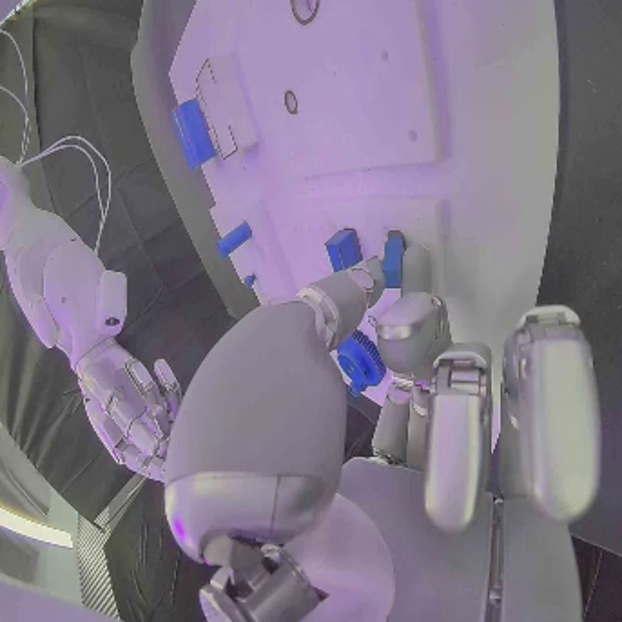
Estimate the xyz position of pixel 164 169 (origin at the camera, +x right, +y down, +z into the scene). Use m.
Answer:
(-0.391, -0.288, 0.560)

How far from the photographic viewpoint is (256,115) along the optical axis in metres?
0.18

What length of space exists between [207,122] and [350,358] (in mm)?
264

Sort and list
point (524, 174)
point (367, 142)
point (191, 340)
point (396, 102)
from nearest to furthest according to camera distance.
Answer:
1. point (524, 174)
2. point (396, 102)
3. point (367, 142)
4. point (191, 340)

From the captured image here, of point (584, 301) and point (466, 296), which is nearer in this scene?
point (584, 301)

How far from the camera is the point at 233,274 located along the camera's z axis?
0.53 metres

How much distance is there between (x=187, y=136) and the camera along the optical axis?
244mm

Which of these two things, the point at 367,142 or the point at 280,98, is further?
the point at 280,98

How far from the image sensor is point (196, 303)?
4.319ft

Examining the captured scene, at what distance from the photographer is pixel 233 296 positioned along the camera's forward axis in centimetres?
63.2

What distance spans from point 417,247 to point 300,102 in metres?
0.10

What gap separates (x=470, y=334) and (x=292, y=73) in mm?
170

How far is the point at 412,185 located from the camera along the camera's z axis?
4.49 inches

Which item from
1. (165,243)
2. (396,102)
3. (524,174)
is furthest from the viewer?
(165,243)

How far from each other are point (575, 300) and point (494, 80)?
0.09 m

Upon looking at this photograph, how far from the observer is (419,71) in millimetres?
76

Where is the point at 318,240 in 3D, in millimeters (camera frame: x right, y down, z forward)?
(5, -46, 199)

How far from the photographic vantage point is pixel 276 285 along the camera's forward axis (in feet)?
0.97

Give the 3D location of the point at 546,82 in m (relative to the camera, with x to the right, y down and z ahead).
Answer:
(0.078, -0.068, 0.046)

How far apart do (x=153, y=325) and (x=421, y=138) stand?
1.35m

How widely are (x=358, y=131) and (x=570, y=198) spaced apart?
4.12 inches

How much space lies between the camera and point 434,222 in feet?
0.35

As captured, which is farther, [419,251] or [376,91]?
[419,251]
